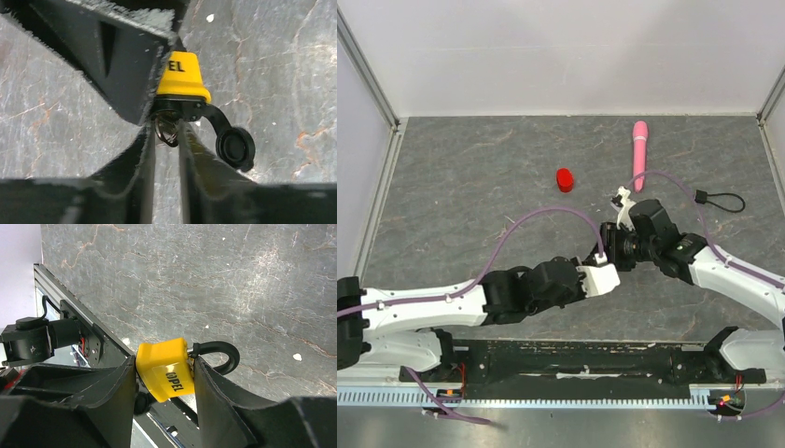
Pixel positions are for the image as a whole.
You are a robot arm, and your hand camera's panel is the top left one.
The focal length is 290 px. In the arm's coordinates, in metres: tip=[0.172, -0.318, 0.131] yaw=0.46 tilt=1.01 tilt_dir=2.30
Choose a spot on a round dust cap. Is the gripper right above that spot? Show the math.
Round dust cap: at (236, 147)
Going straight down, the gripper lands at: (169, 127)
Gap right in the picture ≈ 0.033 m
Gap up in the picture ≈ -0.010 m
Picture right, in the arm's axes = (cos(yaw), sin(yaw)) = (cos(0.46), sin(0.46)) = (0.896, 0.444)
Picture up, in the arm's axes = (-sin(yaw), cos(yaw)) = (-0.444, 0.896)
Move = gap right · picture right + gap up · picture up = 0.033 · (0.896, 0.444) + (-0.010) · (-0.444, 0.896) = (0.034, 0.006) m
New position = tip + move = (0.172, -0.318) + (0.034, 0.006) = (0.206, -0.312) m
Length of the move = √(0.034² + 0.006²) = 0.035 m
Lined up (within 0.02 m)? 0.035 ≥ 0.02, so no
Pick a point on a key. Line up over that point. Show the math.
Key: at (168, 130)
Going straight down, the gripper lands at: (169, 127)
Gap right in the picture ≈ -0.001 m
Gap up in the picture ≈ -0.002 m
Picture right, in the arm's axes = (cos(yaw), sin(yaw)) = (cos(0.46), sin(0.46)) = (0.896, 0.444)
Picture up, in the arm's axes = (-sin(yaw), cos(yaw)) = (-0.444, 0.896)
Move = gap right · picture right + gap up · picture up = -0.001 · (0.896, 0.444) + (-0.002) · (-0.444, 0.896) = (0.000, -0.002) m
New position = tip + move = (0.172, -0.318) + (0.000, -0.002) = (0.172, -0.320) m
Length of the move = √(0.000² + (-0.002)²) = 0.002 m
Lined up before the move (within 0.02 m)? 0.002 < 0.02, so yes
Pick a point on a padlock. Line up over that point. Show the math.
Padlock: at (182, 74)
Going straight down, the gripper lands at: (169, 127)
Gap right in the picture ≈ 0.005 m
Gap up in the picture ≈ 0.029 m
Picture right, in the arm's axes = (cos(yaw), sin(yaw)) = (cos(0.46), sin(0.46)) = (0.896, 0.444)
Picture up, in the arm's axes = (-sin(yaw), cos(yaw)) = (-0.444, 0.896)
Move = gap right · picture right + gap up · picture up = 0.005 · (0.896, 0.444) + 0.029 · (-0.444, 0.896) = (-0.008, 0.028) m
New position = tip + move = (0.172, -0.318) + (-0.008, 0.028) = (0.164, -0.290) m
Length of the move = √((-0.008)² + 0.028²) = 0.029 m
Lined up before the move (within 0.02 m)? 0.029 ≥ 0.02, so no
